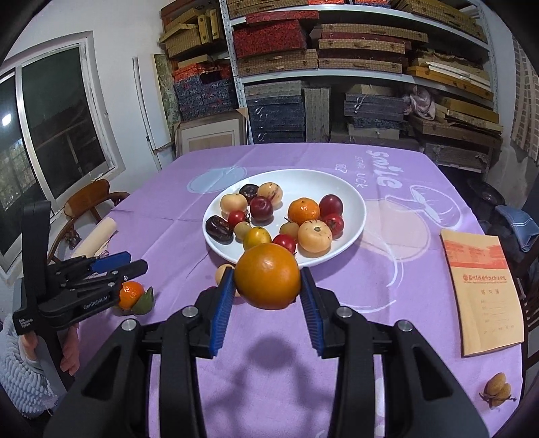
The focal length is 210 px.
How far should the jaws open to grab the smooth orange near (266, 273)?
0.035m
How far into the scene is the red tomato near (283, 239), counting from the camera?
0.261m
